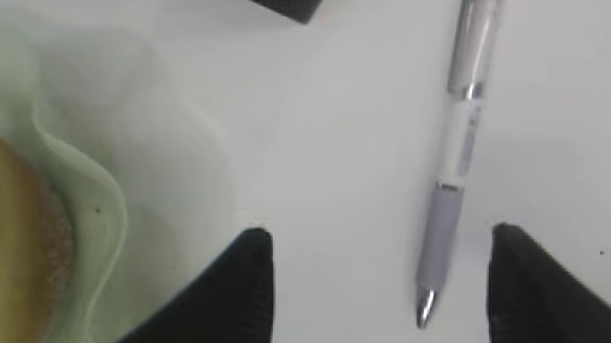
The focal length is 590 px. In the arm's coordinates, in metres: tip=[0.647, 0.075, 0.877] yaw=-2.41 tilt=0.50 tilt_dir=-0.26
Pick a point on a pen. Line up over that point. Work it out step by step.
Pen: at (459, 133)
Where the gripper would land: (458, 211)
Gap right in the picture: about 0.001 m
Gap up in the picture: about 0.029 m
Picture right, in the arm's axes = (cos(yaw), sin(yaw)) = (cos(-2.41), sin(-2.41)) = (-0.744, -0.668)
Picture up, in the arm's axes = (-sin(yaw), cos(yaw)) = (0.668, -0.744)
Move = gap right * picture right + gap up * picture up = 0.001 * (-0.744, -0.668) + 0.029 * (0.668, -0.744) = (0.019, -0.022) m
Target = tip + move = (0.647, 0.075) + (0.019, -0.022) = (0.666, 0.053) m
Length of the move = sqrt(0.019^2 + (-0.022)^2) = 0.029 m
Lined up before moving (within 0.02 m)? 0.029 >= 0.02, so no
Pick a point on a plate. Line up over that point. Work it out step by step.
Plate: at (163, 170)
Where the gripper would land: (458, 211)
Gap right in the picture: about -0.132 m
Gap up in the picture: about 0.011 m
Picture right, in the arm's axes = (cos(yaw), sin(yaw)) = (cos(-2.41), sin(-2.41)) = (-0.744, -0.668)
Picture up, in the arm's axes = (-sin(yaw), cos(yaw)) = (0.668, -0.744)
Move = gap right * picture right + gap up * picture up = -0.132 * (-0.744, -0.668) + 0.011 * (0.668, -0.744) = (0.106, 0.080) m
Target = tip + move = (0.647, 0.075) + (0.106, 0.080) = (0.753, 0.155) m
Length of the move = sqrt(0.106^2 + 0.080^2) = 0.133 m
Lined up before moving (within 0.02 m)? 0.133 >= 0.02, so no
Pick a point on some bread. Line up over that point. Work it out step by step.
Bread: at (18, 277)
Where the gripper would land: (458, 211)
Gap right in the picture: about -0.163 m
Gap up in the picture: about -0.027 m
Picture right, in the arm's axes = (cos(yaw), sin(yaw)) = (cos(-2.41), sin(-2.41)) = (-0.744, -0.668)
Picture up, in the arm's axes = (-sin(yaw), cos(yaw)) = (0.668, -0.744)
Move = gap right * picture right + gap up * picture up = -0.163 * (-0.744, -0.668) + (-0.027) * (0.668, -0.744) = (0.103, 0.129) m
Target = tip + move = (0.647, 0.075) + (0.103, 0.129) = (0.750, 0.204) m
Length of the move = sqrt(0.103^2 + 0.129^2) = 0.165 m
Lined up before moving (within 0.02 m)? 0.165 >= 0.02, so no
